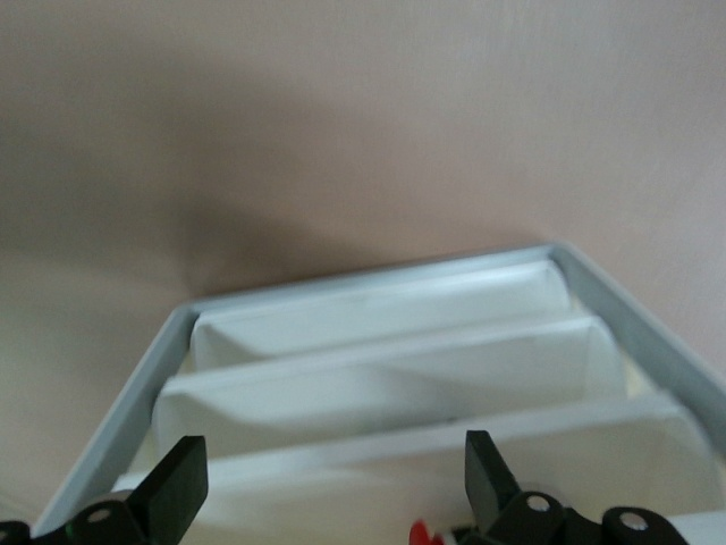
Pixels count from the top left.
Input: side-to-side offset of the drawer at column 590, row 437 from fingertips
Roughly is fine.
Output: Right 10 cm.
